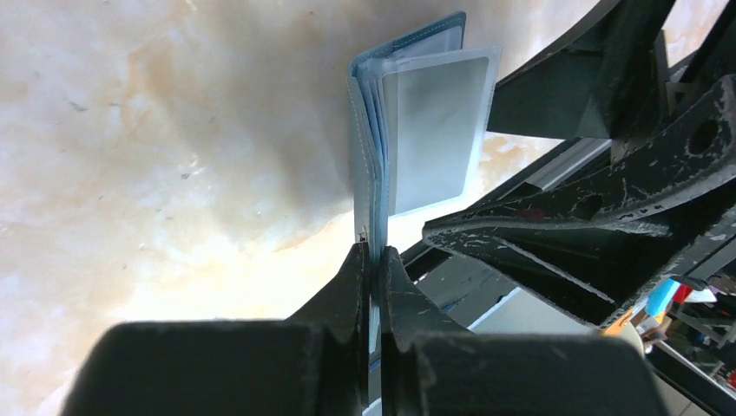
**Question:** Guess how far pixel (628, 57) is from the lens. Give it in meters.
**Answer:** 0.157 m

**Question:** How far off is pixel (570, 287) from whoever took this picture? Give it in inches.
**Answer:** 5.8 in

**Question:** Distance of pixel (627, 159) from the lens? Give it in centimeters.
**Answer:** 10.1 cm

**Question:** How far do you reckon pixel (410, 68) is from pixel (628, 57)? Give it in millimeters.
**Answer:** 93 mm

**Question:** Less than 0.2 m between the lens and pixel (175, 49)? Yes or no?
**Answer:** yes

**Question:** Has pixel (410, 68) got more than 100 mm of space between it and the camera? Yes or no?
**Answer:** yes

